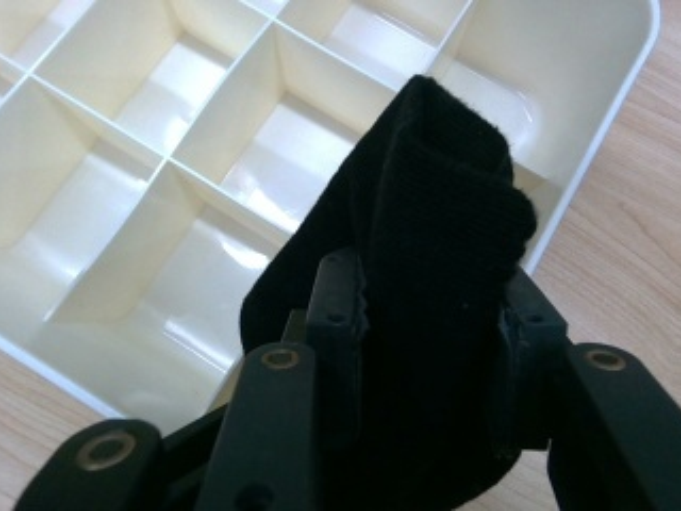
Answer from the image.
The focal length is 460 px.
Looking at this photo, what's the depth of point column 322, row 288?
8 centimeters

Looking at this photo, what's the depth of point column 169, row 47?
22 centimeters

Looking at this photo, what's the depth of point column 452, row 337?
8 centimeters

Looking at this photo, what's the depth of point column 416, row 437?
8 centimeters

